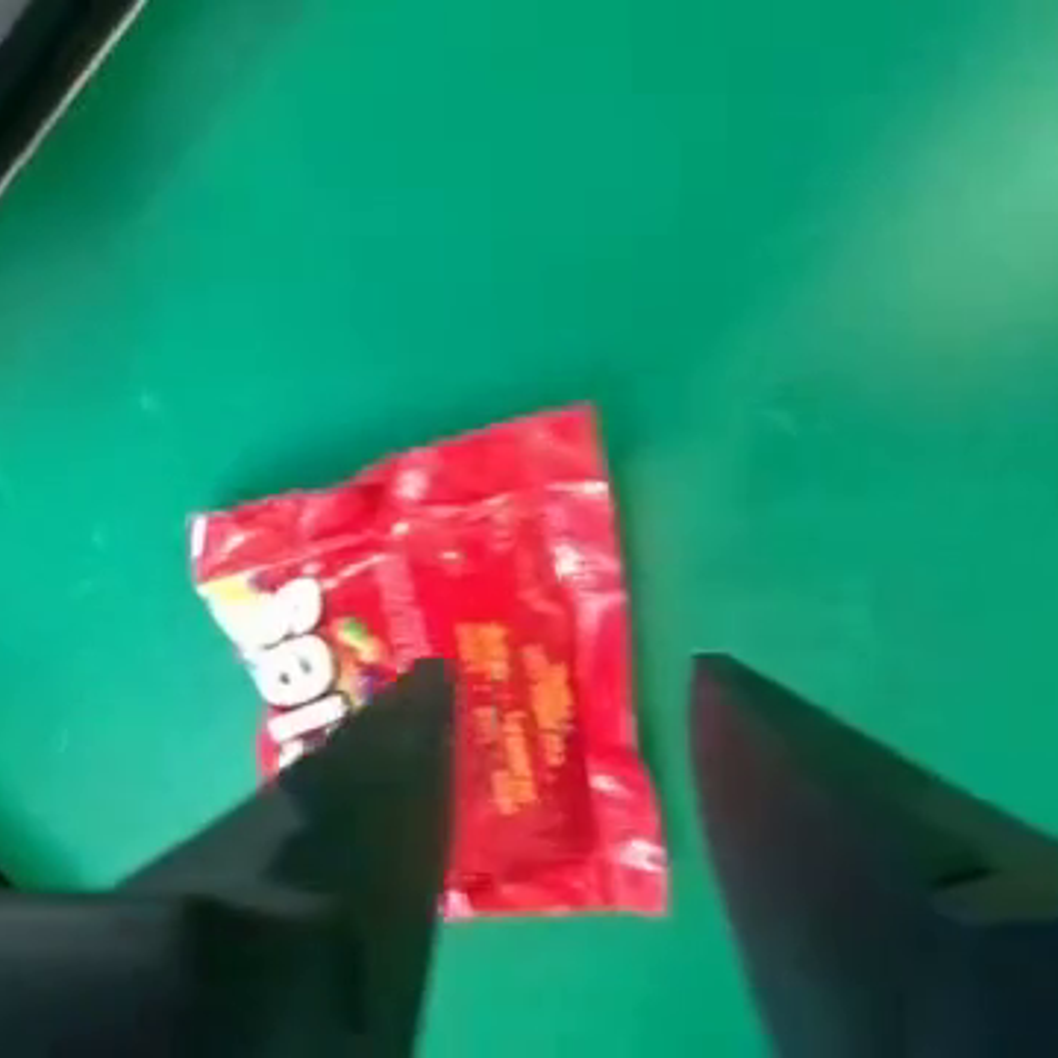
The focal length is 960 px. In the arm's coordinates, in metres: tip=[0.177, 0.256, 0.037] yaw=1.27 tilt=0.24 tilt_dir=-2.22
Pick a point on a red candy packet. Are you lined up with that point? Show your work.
Red candy packet: at (442, 559)
Going straight down, the gripper lands at: (614, 618)
Error right in the picture ≈ -0.025 m
Error up in the picture ≈ 0.008 m
Picture right, in the arm's axes = (cos(yaw), sin(yaw)) = (cos(1.27), sin(1.27)) = (0.296, 0.955)
Picture up, in the arm's axes = (-sin(yaw), cos(yaw)) = (-0.955, 0.296)
Move = error right × picture right + error up × picture up = -0.025 × (0.296, 0.955) + 0.008 × (-0.955, 0.296) = (-0.015, -0.022) m
Target = tip + move = (0.177, 0.256) + (-0.015, -0.022) = (0.162, 0.234) m
Distance to move = √((-0.015)² + (-0.022)²) = 0.027 m
Lined up (within 0.02 m)? 0.027 ≥ 0.02, so no
